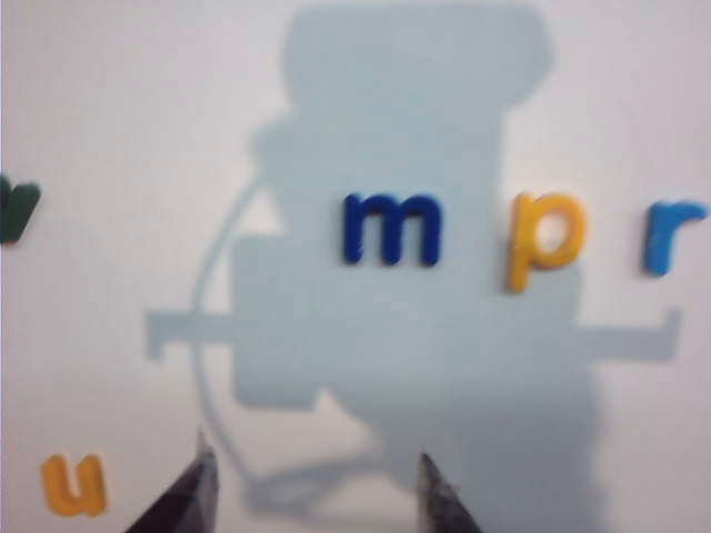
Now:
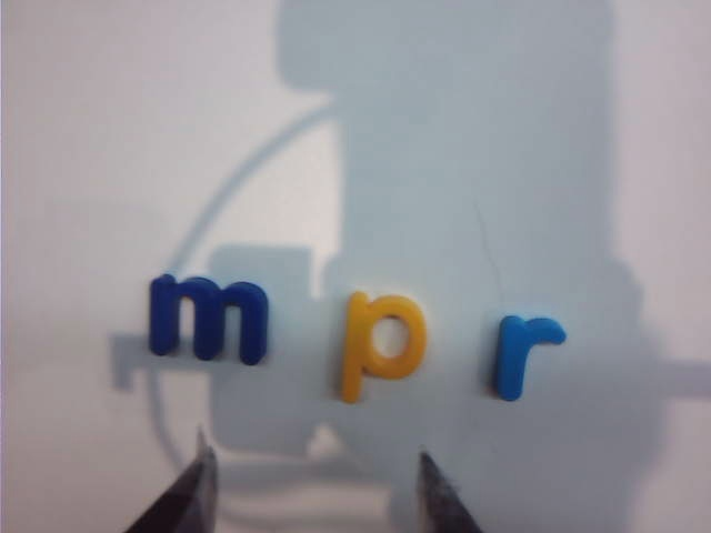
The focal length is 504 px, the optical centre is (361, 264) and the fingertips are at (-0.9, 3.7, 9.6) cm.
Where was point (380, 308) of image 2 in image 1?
[544, 204]
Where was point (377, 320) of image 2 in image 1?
[541, 215]
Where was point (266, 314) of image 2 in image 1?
[442, 220]
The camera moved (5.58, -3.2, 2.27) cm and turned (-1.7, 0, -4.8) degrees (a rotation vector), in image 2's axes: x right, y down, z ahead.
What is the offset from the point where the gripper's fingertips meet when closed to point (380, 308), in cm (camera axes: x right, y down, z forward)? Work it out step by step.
Same point in image 1: (544, 204)
Lens distortion: small
With the camera's turn undone = (544, 204) rotated by (1.7, 0, 4.8) degrees = (550, 204)
Disparity in x = 550 − 380 = 170 px
Pixels from centre = 550 − 361 = 189 px
Depth = (focal length × move right − pixels from centre × move ahead) ÷ disparity = (504 × 5.58 − 189 × 2.27) ÷ 170 = (2812.32 − 429.03) ÷ 170 = 2383.29 ÷ 170 = 14.0 cm
Right of the camera = (x − centre x) × depth ÷ focal length = (380 − 361) × 14.0 ÷ 504 = 0.5 cm
Down from the camera = (y − centre y) × depth ÷ focal length = (308 − 264) × 14.0 ÷ 504 = 1.2 cm
From the fingertips = (right, down, depth) − fingertips = (0.5, 1.2, 14.0) − (-0.9, 3.7, 9.6) = (1.4, -2.5, 4.4) cm
Between the fingers? no
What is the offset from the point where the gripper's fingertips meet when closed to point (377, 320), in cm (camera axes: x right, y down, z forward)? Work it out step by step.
Same point in image 1: (541, 215)
Lens distortion: small
With the camera's turn undone = (541, 215) rotated by (1.7, 0, 4.8) degrees = (546, 215)
Disparity in x = 546 − 377 = 169 px
Pixels from centre = 546 − 361 = 185 px
Depth = (focal length × move right − pixels from centre × move ahead) ÷ disparity = (504 × 5.58 − 185 × 2.27) ÷ 169 = (2812.32 − 419.95) ÷ 169 = 2392.37 ÷ 169 = 14.2 cm
Right of the camera = (x − centre x) × depth ÷ focal length = (377 − 361) × 14.2 ÷ 504 = 0.5 cm
Down from the camera = (y − centre y) × depth ÷ focal length = (320 − 264) × 14.2 ÷ 504 = 1.6 cm
From the fingertips = (right, down, depth) − fingertips = (0.5, 1.6, 14.2) − (-0.9, 3.7, 9.6) = (1.4, -2.1, 4.6) cm
Between the fingers? no
